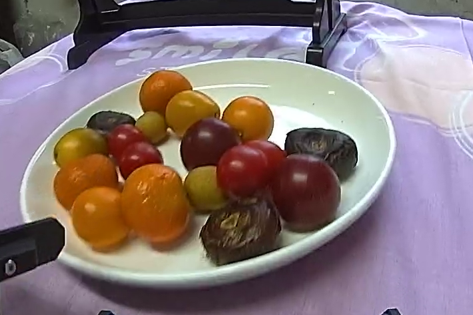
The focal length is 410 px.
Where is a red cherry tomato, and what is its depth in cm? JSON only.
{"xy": [242, 172], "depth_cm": 21.7}
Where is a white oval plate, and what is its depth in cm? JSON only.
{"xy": [306, 96], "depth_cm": 32.5}
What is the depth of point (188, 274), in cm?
17.5
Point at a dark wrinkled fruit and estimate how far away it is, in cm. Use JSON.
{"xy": [246, 228], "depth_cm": 19.5}
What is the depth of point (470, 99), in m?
0.319
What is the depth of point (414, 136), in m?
0.294
